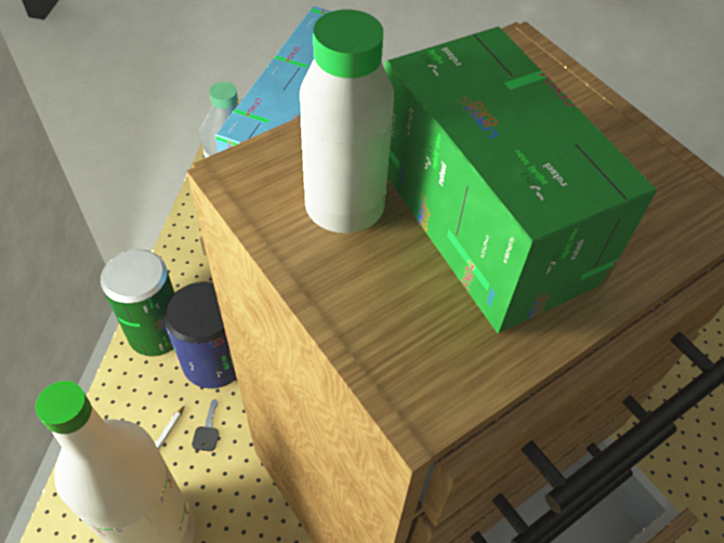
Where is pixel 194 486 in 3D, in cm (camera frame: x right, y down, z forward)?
(-17.1, 21.9, 73.6)

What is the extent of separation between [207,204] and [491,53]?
17.3 centimetres

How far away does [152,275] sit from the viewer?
0.736 meters

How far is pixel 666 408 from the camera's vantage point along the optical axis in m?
0.377

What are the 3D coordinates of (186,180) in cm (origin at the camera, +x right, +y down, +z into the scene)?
(-23.6, -12.3, 97.4)

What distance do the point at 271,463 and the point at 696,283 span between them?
44.3cm

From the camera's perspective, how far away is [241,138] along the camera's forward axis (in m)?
0.599

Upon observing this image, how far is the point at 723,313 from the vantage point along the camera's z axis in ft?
2.880

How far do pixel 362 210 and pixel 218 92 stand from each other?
0.482 m

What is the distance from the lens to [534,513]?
2.074 feet

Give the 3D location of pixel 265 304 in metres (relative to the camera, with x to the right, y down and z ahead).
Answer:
(-0.053, 0.018, 0.395)

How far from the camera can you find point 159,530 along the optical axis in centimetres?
61.1

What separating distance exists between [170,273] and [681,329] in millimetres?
637

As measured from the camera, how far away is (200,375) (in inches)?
30.30

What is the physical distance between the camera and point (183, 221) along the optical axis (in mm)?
933

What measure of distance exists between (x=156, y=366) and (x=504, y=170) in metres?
0.599

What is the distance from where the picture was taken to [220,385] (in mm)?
791
